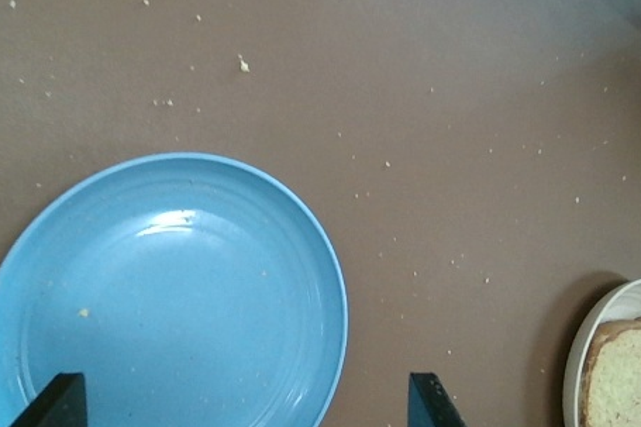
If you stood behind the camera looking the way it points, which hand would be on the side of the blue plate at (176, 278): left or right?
left

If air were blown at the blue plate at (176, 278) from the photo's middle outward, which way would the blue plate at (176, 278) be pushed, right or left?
left

